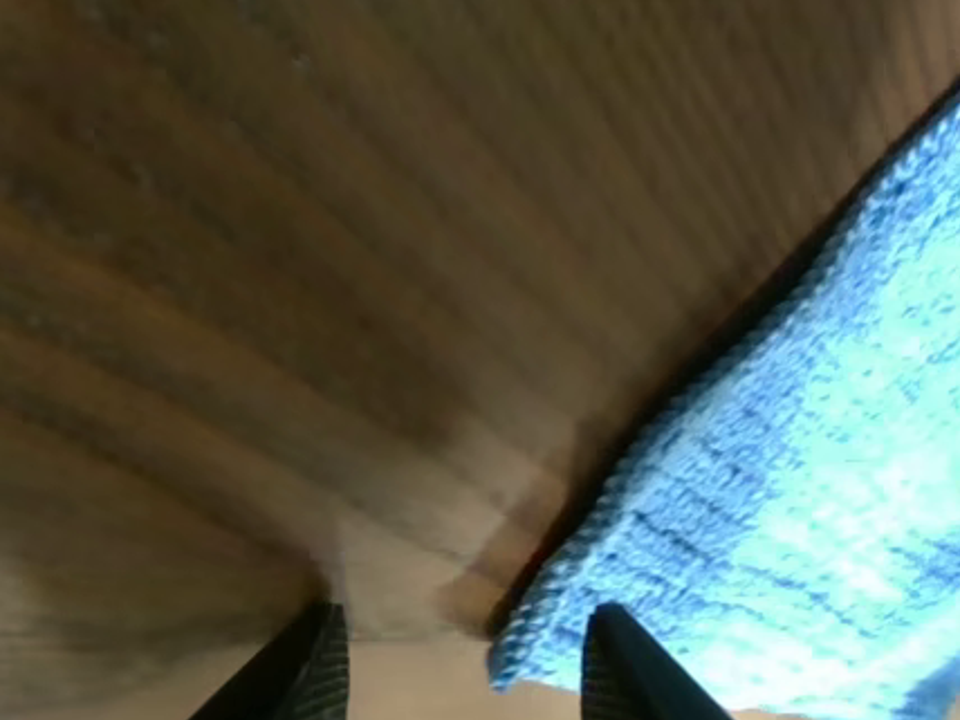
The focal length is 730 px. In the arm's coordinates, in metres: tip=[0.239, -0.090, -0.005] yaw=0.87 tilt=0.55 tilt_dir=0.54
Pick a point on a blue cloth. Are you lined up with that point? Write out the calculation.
Blue cloth: at (864, 490)
Spot straight below the gripper: (414, 580)
Gap right in the picture ≈ 0.100 m
Gap up in the picture ≈ -0.023 m (as if seen from straight overhead; perspective puts the point's pixel above the landing spot)
Picture right, in the arm's axes = (cos(yaw), sin(yaw)) = (cos(0.87), sin(0.87)) = (0.645, 0.764)
Picture up, in the arm's axes = (-sin(yaw), cos(yaw)) = (-0.764, 0.645)
Move = gap right × picture right + gap up × picture up = 0.100 × (0.645, 0.764) + (-0.023) × (-0.764, 0.645) = (0.082, 0.062) m
New position = tip + move = (0.239, -0.090) + (0.082, 0.062) = (0.321, -0.028) m
Length of the move = √(0.082² + 0.062²) = 0.103 m
Lined up (within 0.02 m)? 0.103 ≥ 0.02, so no
